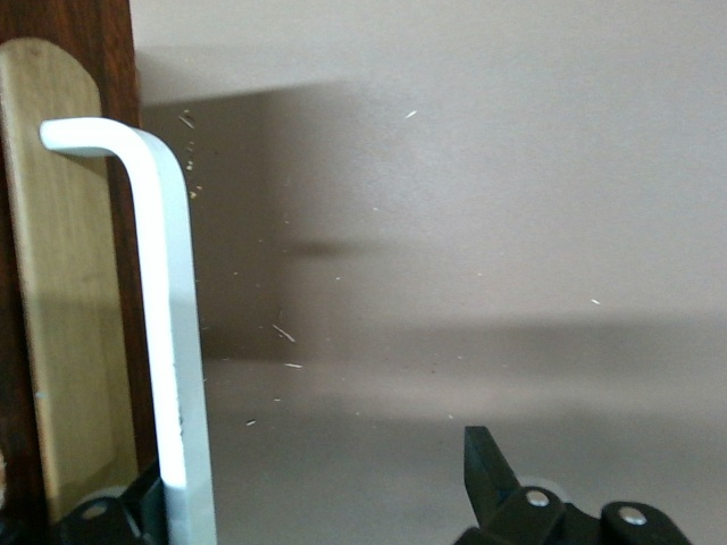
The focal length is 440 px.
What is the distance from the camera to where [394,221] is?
252mm

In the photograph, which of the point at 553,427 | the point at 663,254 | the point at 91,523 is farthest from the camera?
the point at 553,427

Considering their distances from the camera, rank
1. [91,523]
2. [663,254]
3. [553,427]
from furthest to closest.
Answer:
[553,427], [663,254], [91,523]

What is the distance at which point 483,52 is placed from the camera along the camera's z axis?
0.23 m

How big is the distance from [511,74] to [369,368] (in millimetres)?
182

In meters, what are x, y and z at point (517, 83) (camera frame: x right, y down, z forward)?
(0.080, -0.103, 0.232)

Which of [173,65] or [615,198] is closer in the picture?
[615,198]

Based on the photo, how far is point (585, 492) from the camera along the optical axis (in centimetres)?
24.8

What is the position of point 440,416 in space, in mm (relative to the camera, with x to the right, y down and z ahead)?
(43, 82, 259)

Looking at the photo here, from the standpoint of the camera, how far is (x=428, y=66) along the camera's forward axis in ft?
0.79

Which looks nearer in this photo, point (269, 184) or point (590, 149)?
point (590, 149)

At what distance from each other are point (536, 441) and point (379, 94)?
0.22 metres

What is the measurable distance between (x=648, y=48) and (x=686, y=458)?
21.6 centimetres

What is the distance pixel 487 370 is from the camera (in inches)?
9.89

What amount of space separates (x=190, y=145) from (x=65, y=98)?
0.15 m

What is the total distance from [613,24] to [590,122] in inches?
1.91

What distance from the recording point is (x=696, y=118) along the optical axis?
218mm

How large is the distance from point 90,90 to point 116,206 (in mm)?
35

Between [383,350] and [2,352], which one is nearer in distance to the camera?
[2,352]

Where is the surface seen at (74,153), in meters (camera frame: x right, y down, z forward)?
(-0.083, -0.035, 0.124)

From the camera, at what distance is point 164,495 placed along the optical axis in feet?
0.38

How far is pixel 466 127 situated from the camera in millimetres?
239

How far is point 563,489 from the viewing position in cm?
25.0
